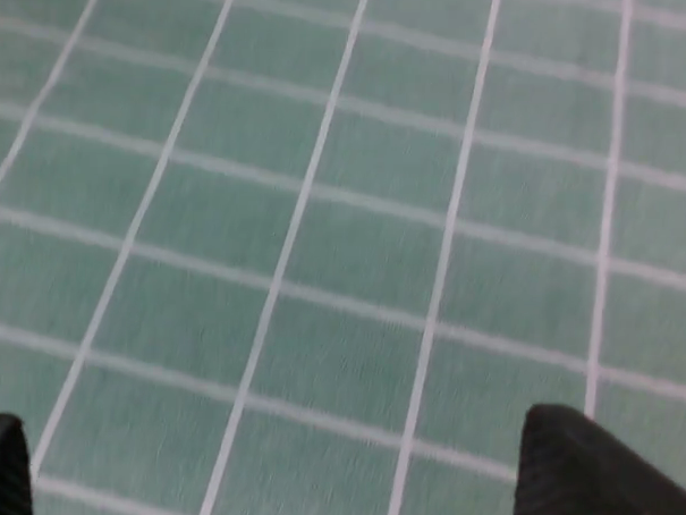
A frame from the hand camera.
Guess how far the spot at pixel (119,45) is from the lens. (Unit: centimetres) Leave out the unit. 35.5
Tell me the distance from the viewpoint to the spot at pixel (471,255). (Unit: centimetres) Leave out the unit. 32.4
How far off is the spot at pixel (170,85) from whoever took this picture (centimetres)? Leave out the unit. 34.8
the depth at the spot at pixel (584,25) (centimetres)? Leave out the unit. 38.7
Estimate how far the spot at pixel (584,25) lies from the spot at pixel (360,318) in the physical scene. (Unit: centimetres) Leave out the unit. 15.5
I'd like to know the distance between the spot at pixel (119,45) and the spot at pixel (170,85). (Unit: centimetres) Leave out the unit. 2.6
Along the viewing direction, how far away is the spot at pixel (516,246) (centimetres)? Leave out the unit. 32.8
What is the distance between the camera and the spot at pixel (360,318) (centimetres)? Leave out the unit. 30.7
